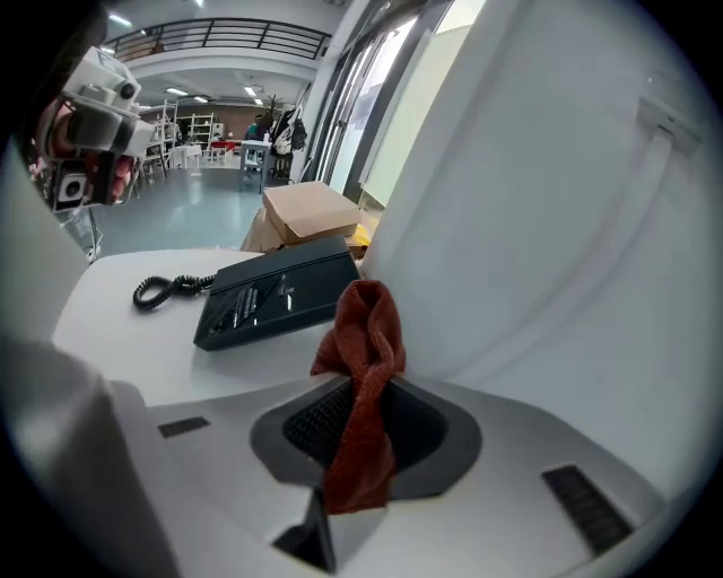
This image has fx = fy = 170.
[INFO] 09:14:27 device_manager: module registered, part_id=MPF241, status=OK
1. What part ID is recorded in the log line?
The recorded part ID is MPF241.
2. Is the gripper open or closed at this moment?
The gripper appears to be closed, with fabric bunched between its jaws.
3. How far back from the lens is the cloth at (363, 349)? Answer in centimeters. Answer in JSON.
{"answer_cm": 10.5}
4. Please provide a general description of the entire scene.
The photo shows a fisheye view of a bright indoor space with a white table in the foreground. A dark box-like item, a coiled black cord and a cardboard box are near a reddish-brown cloth. In the background there are a grey floor, shelves, furniture and an upper level with a railing.
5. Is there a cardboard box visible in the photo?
Yes, there is.
